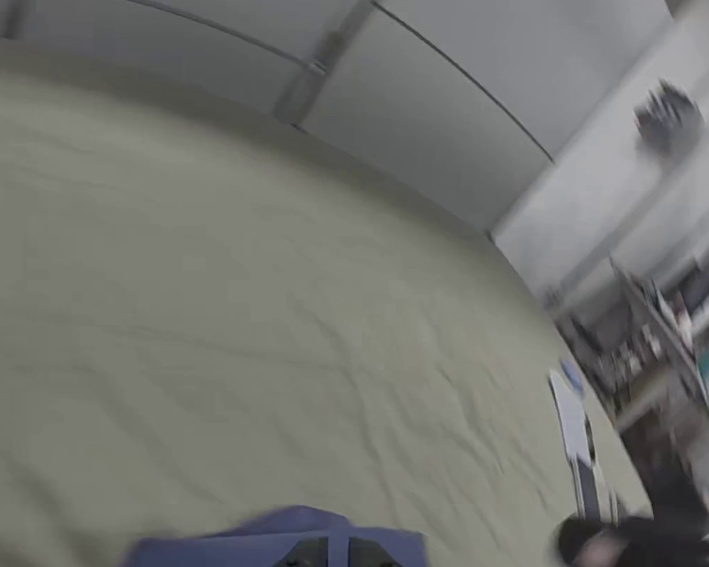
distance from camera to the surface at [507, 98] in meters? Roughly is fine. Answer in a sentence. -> I'd say 1.51 metres.
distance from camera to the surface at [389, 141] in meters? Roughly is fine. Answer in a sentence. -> I'd say 1.52 metres.
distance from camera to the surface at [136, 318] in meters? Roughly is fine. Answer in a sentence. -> I'd say 0.29 metres.
